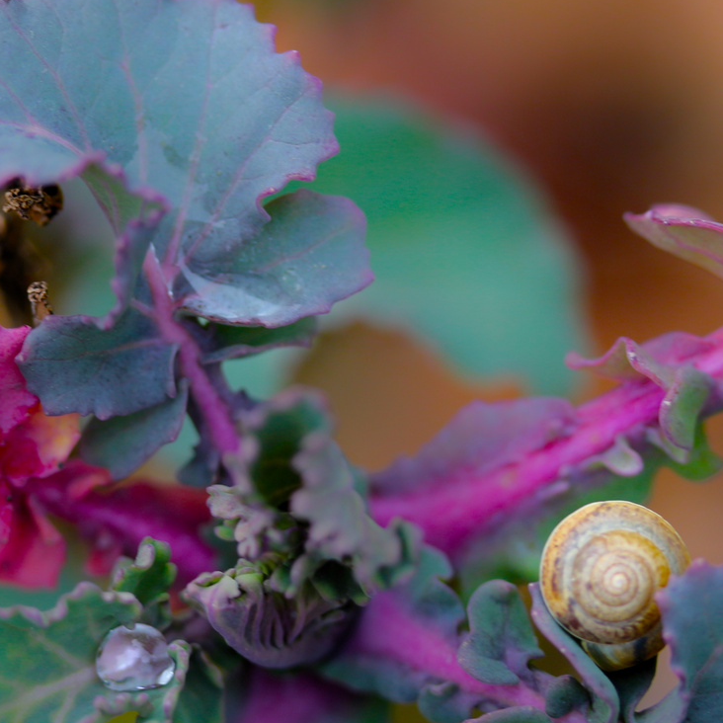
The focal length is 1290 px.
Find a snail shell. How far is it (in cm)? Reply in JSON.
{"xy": [611, 579], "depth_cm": 10.6}
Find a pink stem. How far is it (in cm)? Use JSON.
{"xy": [588, 435], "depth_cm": 12.6}
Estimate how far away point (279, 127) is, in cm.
11.4
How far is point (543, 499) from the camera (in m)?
0.125
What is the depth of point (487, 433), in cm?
13.0
